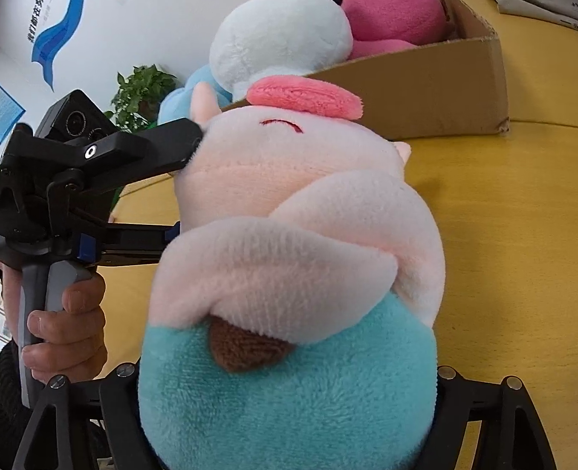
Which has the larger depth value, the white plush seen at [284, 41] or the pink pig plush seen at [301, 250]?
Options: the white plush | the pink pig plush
the white plush
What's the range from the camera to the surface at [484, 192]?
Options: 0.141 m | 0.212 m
0.141 m
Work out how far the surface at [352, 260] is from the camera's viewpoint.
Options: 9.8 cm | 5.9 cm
5.9 cm
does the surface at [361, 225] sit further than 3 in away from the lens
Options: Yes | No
No
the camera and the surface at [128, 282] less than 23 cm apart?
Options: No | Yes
No
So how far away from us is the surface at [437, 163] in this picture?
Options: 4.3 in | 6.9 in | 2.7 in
6.9 in
